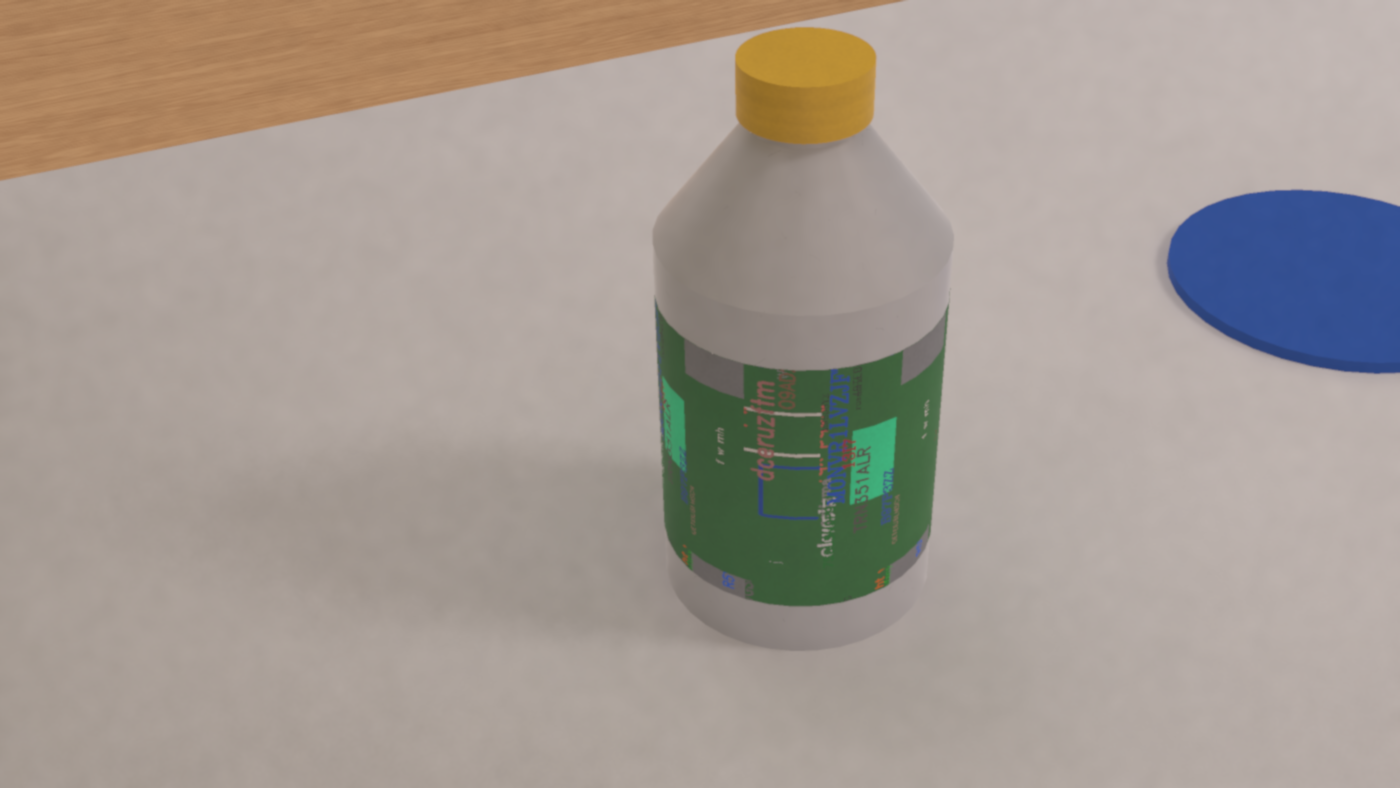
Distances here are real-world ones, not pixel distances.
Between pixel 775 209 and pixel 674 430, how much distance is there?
0.07 meters

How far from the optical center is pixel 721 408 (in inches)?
14.64

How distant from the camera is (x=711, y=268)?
35.7 centimetres

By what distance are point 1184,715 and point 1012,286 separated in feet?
0.61

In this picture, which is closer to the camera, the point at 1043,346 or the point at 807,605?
the point at 807,605

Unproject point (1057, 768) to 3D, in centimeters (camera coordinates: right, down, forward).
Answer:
(8.1, 8.5, 37.7)

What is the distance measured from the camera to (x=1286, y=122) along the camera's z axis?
628 millimetres

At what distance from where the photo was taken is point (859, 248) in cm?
35.2

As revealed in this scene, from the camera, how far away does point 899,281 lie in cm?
35.5

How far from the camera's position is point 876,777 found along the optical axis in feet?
1.23

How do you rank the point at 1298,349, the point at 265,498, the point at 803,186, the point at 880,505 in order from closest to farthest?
1. the point at 803,186
2. the point at 880,505
3. the point at 265,498
4. the point at 1298,349

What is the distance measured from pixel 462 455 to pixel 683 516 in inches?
3.78

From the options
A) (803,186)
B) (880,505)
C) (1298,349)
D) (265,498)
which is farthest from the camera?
(1298,349)

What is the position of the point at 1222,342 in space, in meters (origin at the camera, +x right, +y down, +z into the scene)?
(0.161, -0.016, 0.512)

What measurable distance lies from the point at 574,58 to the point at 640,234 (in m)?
1.60

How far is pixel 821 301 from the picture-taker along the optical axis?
0.35m

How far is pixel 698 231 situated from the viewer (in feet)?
1.19

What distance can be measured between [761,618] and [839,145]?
120 millimetres

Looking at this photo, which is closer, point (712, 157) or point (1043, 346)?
point (712, 157)

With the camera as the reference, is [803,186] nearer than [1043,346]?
Yes

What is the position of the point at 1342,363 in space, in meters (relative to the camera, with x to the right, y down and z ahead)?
(0.192, -0.009, 0.497)

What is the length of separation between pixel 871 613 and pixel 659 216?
0.362ft

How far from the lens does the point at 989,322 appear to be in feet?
1.72
